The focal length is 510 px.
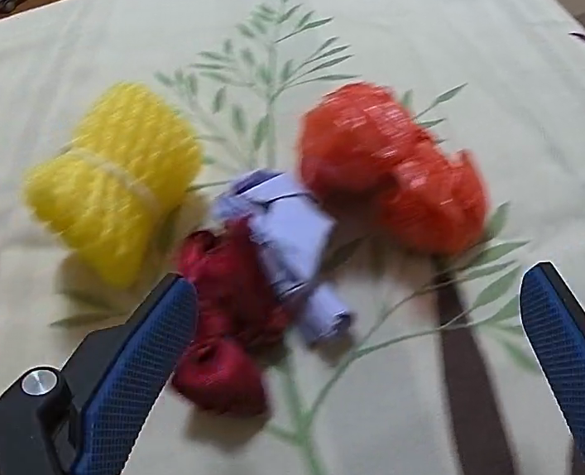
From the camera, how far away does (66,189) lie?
15.2cm

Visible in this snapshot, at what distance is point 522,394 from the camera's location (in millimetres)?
147

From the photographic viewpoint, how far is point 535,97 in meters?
0.227

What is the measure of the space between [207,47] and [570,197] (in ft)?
0.694

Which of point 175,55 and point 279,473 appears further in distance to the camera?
point 175,55

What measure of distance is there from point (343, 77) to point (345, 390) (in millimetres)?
159

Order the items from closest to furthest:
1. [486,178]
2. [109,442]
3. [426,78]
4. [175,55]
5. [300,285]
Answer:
[109,442]
[300,285]
[486,178]
[426,78]
[175,55]

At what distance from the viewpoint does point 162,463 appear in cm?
14.8

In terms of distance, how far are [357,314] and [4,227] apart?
0.165 m

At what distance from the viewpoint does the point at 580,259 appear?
0.173 metres

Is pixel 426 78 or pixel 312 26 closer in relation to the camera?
pixel 426 78

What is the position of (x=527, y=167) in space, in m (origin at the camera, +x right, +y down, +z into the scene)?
(0.101, -0.028, 0.201)

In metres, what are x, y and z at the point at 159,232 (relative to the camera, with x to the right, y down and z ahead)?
(-0.054, -0.001, 0.200)

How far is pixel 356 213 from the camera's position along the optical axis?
0.195 m

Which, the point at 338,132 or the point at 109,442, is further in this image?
the point at 338,132

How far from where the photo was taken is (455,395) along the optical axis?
5.94 inches

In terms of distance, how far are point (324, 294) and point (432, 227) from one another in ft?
0.134

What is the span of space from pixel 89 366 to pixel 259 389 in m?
0.073

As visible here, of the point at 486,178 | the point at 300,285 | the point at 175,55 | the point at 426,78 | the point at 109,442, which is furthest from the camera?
the point at 175,55

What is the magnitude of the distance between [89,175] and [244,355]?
7.6 centimetres

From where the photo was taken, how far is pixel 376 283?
0.178 metres

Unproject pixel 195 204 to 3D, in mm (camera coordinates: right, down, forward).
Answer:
(-40, -13, 208)

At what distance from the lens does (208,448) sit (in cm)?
15.0
